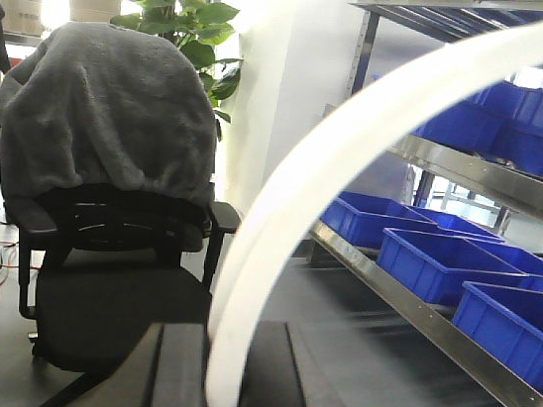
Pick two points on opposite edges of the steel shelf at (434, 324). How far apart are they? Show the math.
Actual size ≈ 9.7 cm
Edges: (424, 336), (443, 315)
Size in the image = √((443 - 424)² + (336 - 315)²) = 28 px
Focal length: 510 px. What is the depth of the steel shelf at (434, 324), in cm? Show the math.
Depth = focal length · actual size / size in the image = 510 · 9.7 / 28 = 176.7 cm
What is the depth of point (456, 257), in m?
2.07
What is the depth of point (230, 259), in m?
0.10
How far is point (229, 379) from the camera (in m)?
0.09
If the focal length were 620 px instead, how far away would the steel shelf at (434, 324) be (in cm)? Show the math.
Depth = focal length · actual size / size in the image = 620 · 9.7 / 28 = 214.8 cm
